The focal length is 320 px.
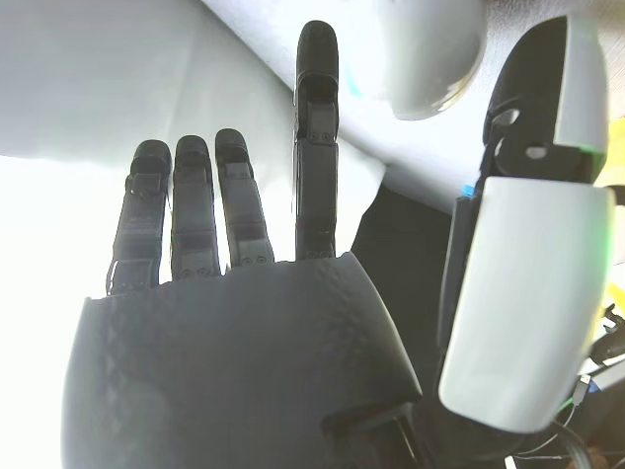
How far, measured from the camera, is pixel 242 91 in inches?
10.23

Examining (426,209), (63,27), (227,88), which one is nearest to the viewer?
(63,27)

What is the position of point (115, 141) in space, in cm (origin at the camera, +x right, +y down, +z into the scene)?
(-13.7, -6.4, 21.7)

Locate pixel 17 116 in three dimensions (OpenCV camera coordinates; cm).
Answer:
(-16.9, -6.8, 17.3)

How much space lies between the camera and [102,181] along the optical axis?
0.227 meters

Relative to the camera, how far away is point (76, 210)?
0.743ft

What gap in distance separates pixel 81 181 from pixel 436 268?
709 millimetres

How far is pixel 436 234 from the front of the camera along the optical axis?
740 millimetres

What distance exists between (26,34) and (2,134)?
0.187 feet

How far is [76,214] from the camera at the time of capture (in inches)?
8.97

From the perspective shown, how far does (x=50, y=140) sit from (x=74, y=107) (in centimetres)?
2.6

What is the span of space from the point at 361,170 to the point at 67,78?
0.310 m

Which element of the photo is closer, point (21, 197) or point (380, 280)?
point (21, 197)

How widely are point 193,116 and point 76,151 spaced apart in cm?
8.4

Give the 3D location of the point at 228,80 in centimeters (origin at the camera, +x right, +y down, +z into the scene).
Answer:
(-6.5, -11.9, 24.6)

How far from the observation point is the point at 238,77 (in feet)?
0.820

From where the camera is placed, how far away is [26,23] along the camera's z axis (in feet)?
0.521

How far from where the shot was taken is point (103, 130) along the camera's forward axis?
208mm

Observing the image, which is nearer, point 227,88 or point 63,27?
point 63,27

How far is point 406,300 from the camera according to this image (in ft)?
2.497

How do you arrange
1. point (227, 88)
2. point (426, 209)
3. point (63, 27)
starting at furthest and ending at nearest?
1. point (426, 209)
2. point (227, 88)
3. point (63, 27)

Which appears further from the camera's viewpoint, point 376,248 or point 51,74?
point 376,248

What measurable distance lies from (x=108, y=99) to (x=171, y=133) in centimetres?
4.8
